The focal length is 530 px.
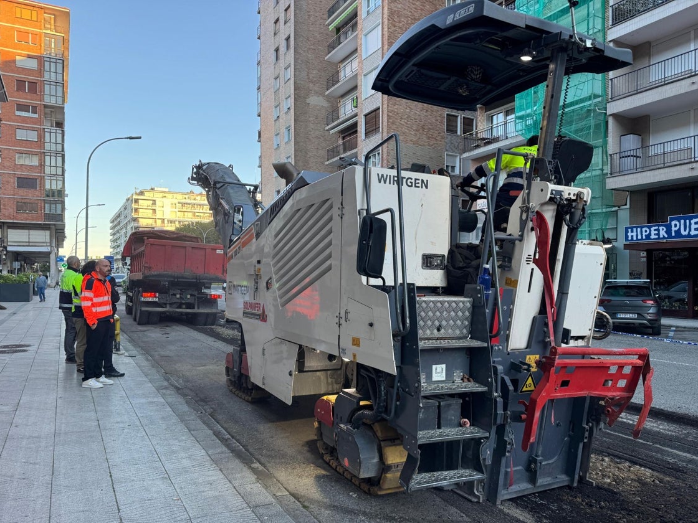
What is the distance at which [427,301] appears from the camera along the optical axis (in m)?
3.52

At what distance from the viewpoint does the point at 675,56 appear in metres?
20.2

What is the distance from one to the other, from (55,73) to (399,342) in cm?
7524

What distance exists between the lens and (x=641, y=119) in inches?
877

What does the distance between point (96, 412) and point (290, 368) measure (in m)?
2.56

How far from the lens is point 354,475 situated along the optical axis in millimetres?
4005

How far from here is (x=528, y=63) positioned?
4.28m

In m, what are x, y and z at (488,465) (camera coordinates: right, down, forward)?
(0.94, 1.37, 3.60)

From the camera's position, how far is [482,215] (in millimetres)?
4710

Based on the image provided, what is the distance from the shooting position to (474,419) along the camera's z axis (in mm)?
3537

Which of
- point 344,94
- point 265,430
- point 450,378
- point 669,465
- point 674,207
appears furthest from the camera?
point 344,94

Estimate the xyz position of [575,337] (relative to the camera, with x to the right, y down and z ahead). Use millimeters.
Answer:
(1771, 592, 4189)

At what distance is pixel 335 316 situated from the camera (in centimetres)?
402

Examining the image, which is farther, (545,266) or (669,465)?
(669,465)

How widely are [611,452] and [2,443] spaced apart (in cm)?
552

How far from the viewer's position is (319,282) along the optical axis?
4.33 m

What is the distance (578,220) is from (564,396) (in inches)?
46.9

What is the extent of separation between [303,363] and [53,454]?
2.26 meters

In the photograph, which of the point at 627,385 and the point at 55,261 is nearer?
the point at 627,385

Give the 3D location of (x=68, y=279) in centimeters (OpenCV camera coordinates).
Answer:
(-445, 29, 841)

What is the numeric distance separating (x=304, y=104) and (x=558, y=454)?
38.0 metres

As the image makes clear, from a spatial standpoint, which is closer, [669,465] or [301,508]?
[301,508]

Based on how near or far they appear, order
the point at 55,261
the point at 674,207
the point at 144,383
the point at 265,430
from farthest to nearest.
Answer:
1. the point at 55,261
2. the point at 674,207
3. the point at 144,383
4. the point at 265,430
